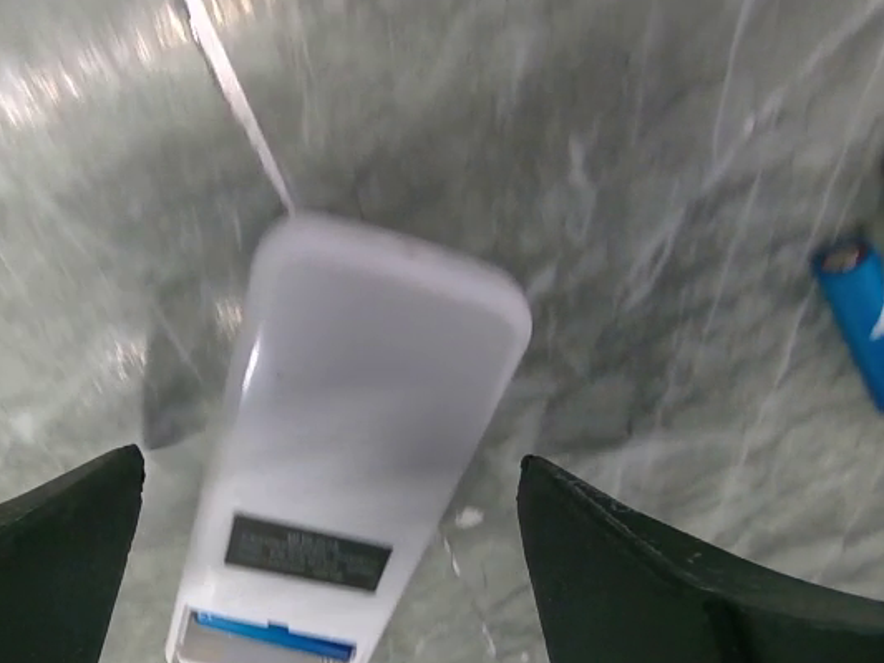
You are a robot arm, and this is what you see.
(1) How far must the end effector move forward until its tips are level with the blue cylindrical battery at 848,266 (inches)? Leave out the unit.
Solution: 0.7
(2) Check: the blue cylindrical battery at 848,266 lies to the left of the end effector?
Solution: no
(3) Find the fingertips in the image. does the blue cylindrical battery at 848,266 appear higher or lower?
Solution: higher
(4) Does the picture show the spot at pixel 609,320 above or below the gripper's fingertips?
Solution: above
